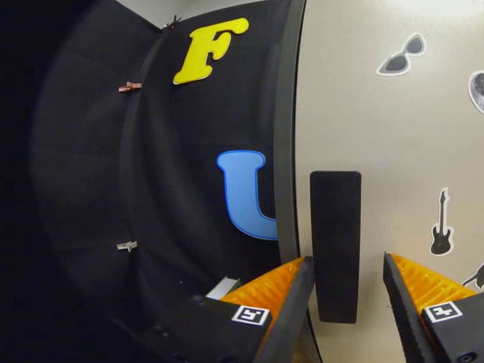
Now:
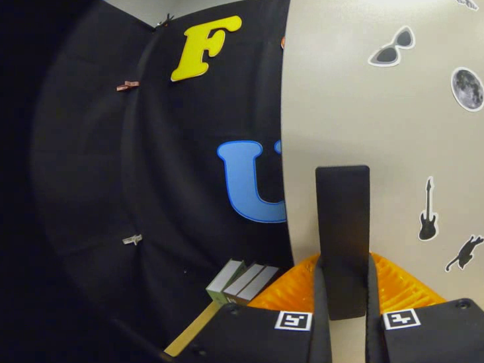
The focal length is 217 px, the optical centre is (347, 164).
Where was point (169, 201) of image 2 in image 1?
[166, 209]
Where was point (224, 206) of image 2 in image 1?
[222, 219]
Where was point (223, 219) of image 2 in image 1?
[221, 232]
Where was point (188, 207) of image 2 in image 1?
[185, 217]
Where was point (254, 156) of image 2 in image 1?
[256, 168]
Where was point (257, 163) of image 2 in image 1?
[259, 176]
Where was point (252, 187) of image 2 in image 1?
[252, 201]
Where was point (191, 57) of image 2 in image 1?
[195, 59]
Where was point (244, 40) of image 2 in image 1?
[250, 42]
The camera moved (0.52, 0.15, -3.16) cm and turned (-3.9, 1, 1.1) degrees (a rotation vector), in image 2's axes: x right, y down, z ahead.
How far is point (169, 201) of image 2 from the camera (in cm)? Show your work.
Same point in image 1: (166, 209)
Lens distortion: too large to triangulate
Depth: about 58.3 cm
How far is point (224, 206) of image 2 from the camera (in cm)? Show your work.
Same point in image 1: (222, 219)
Lens distortion: too large to triangulate
Depth: about 64.0 cm
